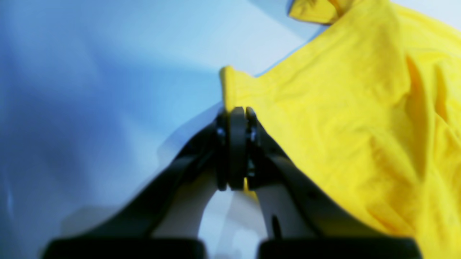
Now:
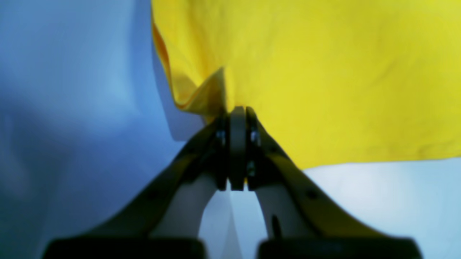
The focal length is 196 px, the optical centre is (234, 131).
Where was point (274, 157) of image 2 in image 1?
on the gripper
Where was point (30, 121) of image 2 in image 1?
hidden
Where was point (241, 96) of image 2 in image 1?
hidden
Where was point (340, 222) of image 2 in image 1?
on the gripper
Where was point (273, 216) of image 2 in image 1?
on the gripper
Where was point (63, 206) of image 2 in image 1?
out of view
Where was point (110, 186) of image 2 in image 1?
out of view
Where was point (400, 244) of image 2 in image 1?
on the gripper
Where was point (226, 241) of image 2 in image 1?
out of view
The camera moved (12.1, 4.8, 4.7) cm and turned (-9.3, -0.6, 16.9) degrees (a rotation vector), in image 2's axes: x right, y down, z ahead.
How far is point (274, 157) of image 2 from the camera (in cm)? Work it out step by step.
Match in image 1: it moves with the camera, so can't triangulate
Depth by eye ≈ 8.0 cm
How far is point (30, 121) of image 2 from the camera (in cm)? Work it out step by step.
Match in image 1: hidden, so can't triangulate
Depth by eye ≈ 15.2 cm
